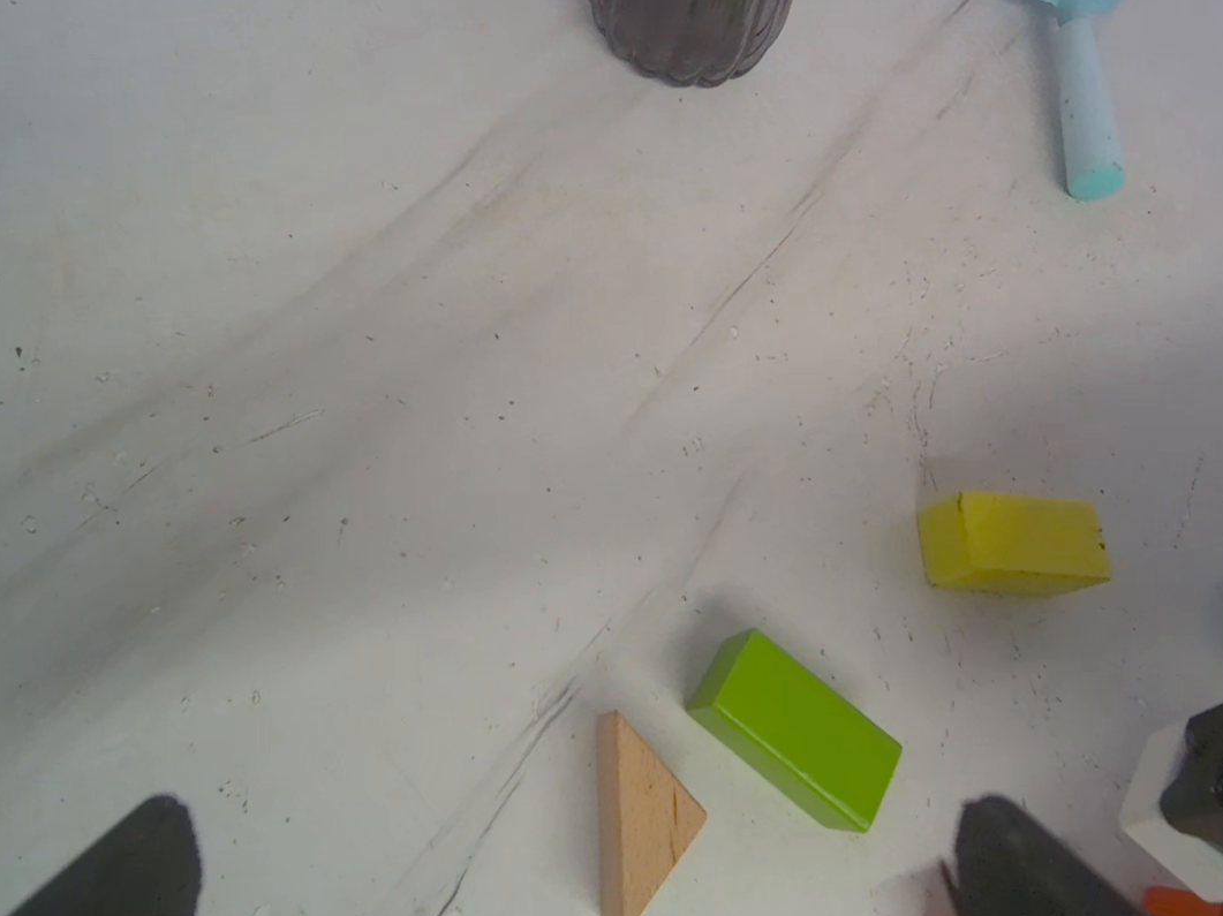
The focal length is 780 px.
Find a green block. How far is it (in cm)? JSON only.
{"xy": [761, 703], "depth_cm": 25.3}
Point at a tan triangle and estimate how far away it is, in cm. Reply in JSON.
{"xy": [654, 818], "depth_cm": 23.5}
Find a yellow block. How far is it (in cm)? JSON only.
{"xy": [999, 544], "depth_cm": 29.3}
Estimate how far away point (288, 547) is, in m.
0.272
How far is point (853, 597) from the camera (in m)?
0.306
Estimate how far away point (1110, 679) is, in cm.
31.4
